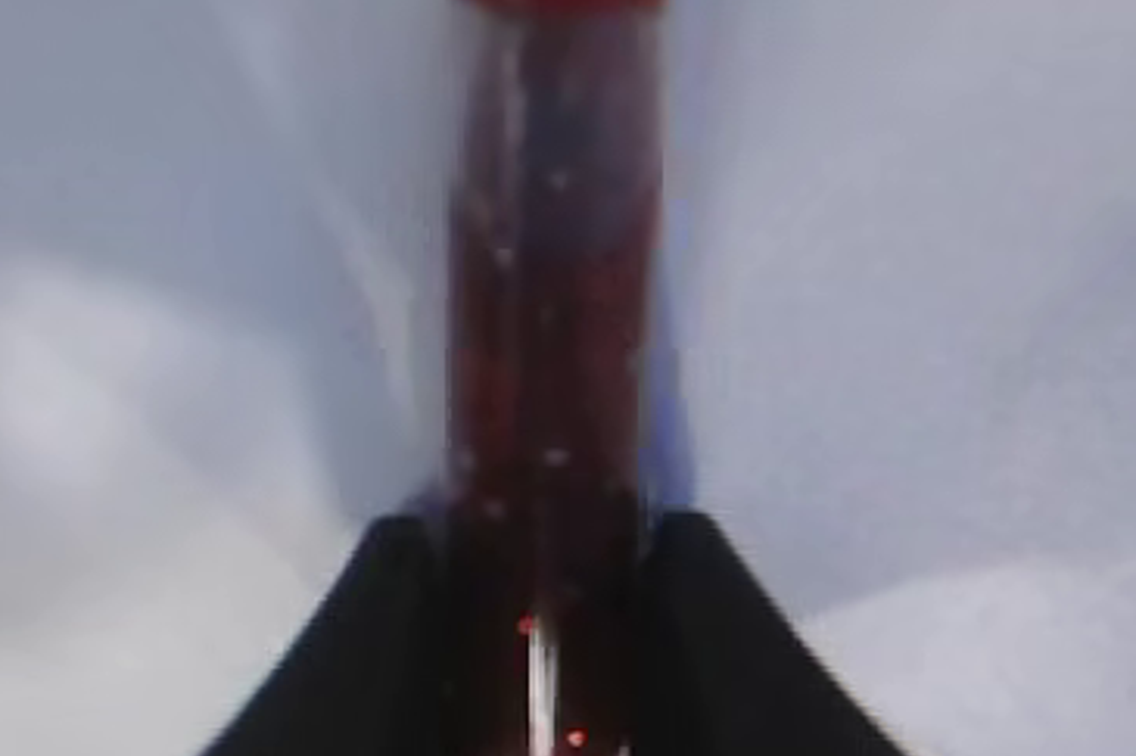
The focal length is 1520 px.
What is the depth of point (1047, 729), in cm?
12.9
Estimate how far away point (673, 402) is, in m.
0.117
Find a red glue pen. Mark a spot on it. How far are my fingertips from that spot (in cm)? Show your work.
Where the fingertips would meet: at (530, 561), depth ~ 12.1 cm
Red glue pen: at (555, 175), depth ~ 9.7 cm
Forward = object depth - fingertip depth = 9.7 - 12.1 = -2.4 cm
Right of the fingertips ~ 0.2 cm
Down from the fingertips ~ -3.0 cm
Distance = sqrt(forward**2 + right**2 + down**2) = sqrt((-2.4)**2 + 0.2**2 + (-3.0)**2) = 3.8 cm
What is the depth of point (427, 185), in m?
0.110
